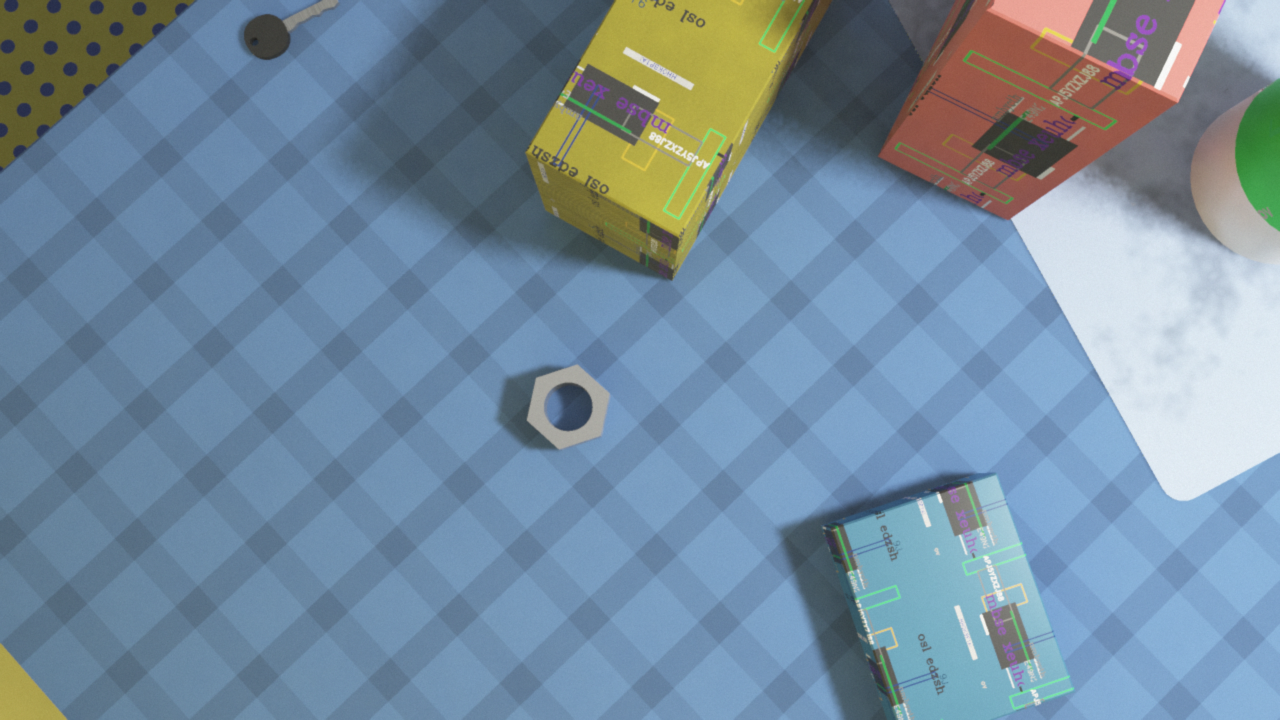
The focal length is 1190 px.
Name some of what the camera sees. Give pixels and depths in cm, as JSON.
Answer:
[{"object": "key", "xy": [279, 30], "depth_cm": 53.4}, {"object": "box", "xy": [948, 605], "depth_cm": 48.5}]

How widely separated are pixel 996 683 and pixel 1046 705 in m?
0.04

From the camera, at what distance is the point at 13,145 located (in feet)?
3.93

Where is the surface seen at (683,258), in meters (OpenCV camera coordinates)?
(0.019, -0.044, 0.515)

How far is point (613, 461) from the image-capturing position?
0.52 m

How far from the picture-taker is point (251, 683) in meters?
0.51

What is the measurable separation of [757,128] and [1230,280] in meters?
0.22

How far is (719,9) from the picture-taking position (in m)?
0.44

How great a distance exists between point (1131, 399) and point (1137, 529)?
5.7 centimetres

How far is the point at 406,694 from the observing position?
50.9cm

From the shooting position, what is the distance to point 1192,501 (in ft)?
1.70

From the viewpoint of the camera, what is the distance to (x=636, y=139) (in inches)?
17.08

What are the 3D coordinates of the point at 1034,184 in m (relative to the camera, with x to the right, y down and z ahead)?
(0.158, -0.070, 0.475)

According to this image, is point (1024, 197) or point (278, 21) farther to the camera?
point (278, 21)

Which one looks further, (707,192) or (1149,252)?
(1149,252)

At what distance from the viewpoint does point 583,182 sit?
433 millimetres

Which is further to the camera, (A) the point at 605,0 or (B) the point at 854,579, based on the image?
(A) the point at 605,0

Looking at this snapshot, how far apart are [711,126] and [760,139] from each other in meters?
0.10
